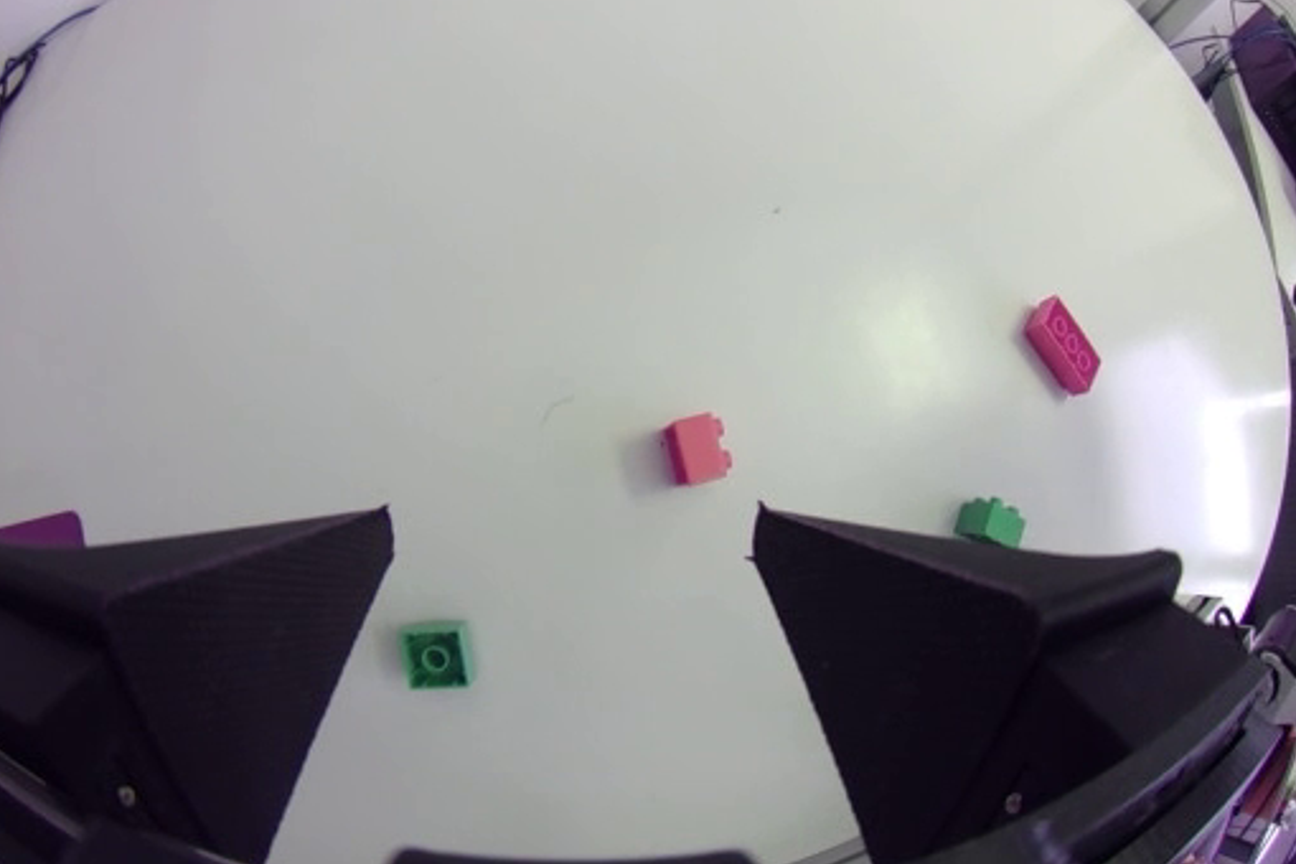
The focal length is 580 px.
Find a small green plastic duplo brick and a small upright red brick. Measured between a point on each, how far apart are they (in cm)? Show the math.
Small green plastic duplo brick: pixel (989, 519), depth ≈ 24.7 cm
Small upright red brick: pixel (695, 448), depth ≈ 26.3 cm
Difference across the image ≈ 17.8 cm
Depth difference = 26.3 - 24.7 = 1.6 cm
Straight-line distance = √(difference across the image² + depth difference²) = √(17.8² + 1.6²) = 17.9 cm
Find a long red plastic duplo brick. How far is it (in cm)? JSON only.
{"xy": [1060, 344], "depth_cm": 27.6}
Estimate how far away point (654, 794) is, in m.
0.25
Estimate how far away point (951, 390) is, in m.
0.29
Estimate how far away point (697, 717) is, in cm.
26.2
